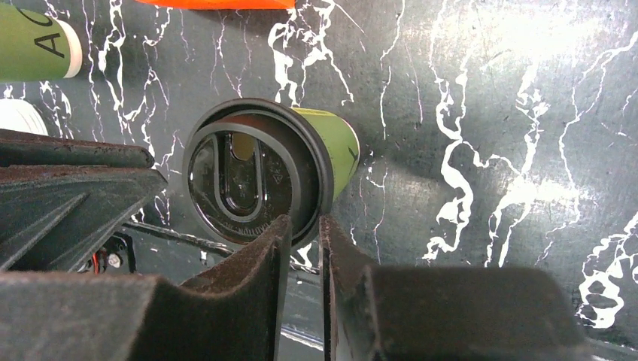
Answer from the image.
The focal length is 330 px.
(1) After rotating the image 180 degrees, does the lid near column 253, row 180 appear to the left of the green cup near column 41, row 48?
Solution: yes
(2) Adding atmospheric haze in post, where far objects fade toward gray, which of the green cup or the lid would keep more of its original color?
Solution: the lid
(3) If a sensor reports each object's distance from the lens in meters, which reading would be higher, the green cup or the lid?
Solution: the green cup
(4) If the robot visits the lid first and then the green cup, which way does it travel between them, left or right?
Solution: left
